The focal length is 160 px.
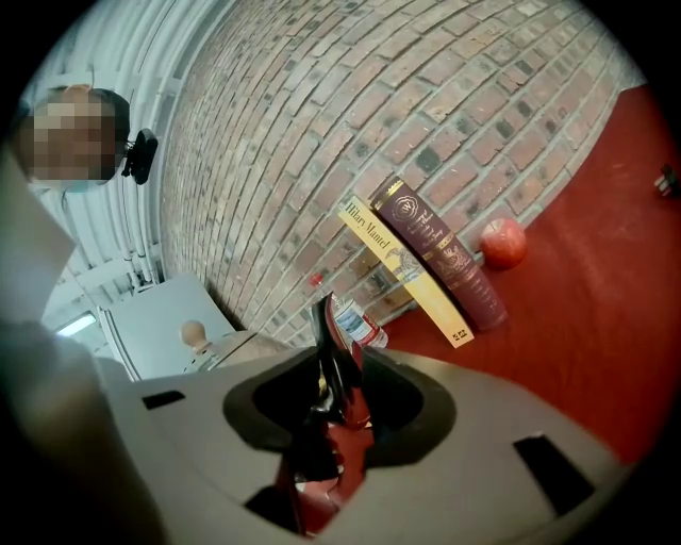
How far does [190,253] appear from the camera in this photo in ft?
2.638

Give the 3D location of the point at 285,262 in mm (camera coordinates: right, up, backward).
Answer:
(-165, 21, -478)

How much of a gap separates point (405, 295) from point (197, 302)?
2.947 feet

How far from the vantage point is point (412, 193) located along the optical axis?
15.4cm

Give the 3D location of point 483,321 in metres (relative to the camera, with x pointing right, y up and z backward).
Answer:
(0.182, -0.067, -0.159)

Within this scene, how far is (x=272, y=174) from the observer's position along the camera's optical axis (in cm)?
38.9

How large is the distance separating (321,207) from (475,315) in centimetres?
36.0

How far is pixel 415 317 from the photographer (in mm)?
330

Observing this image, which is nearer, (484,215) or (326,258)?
(484,215)

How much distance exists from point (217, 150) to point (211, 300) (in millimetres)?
688

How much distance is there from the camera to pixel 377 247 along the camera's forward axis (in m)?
0.184

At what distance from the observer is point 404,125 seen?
23.8cm

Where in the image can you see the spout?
(330, 373)

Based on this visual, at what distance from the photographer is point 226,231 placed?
0.558 m

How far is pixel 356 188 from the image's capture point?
0.323 meters

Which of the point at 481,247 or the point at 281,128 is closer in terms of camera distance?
the point at 481,247

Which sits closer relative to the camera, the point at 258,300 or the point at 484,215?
the point at 484,215

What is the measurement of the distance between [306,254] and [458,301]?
1.189ft
